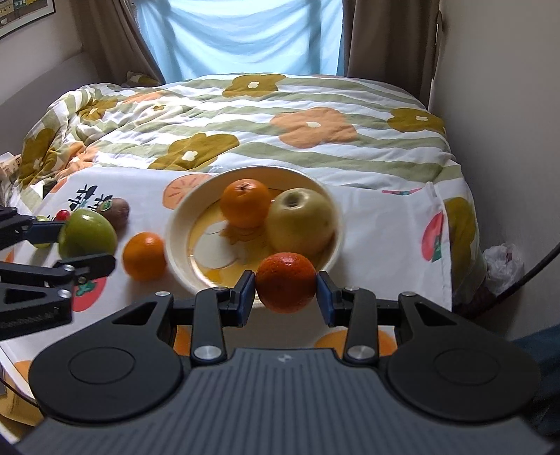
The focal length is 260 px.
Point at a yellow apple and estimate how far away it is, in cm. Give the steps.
Location: (301, 221)
Endpoints: (267, 215), (336, 228)
Span in pixels = √((336 − 267)² + (228 − 215)²) = 70 px
Actual span ≈ 7.1 cm
Distance = focal length × actual span ÷ span in pixels = 260 × 7.1 ÷ 70 = 26.4 cm
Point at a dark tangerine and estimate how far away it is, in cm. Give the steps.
Location: (285, 282)
Endpoints: (286, 252), (286, 313)
Span in pixels = 313 − 252 = 61 px
Actual span ≈ 3.3 cm
Distance = focal length × actual span ÷ span in pixels = 260 × 3.3 ÷ 61 = 14.1 cm
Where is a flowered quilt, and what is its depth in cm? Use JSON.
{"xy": [280, 116], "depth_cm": 88.0}
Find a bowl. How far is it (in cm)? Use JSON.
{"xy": [179, 224], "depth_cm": 29.3}
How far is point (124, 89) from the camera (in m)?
1.241
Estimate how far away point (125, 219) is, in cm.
32.1
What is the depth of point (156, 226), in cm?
32.6
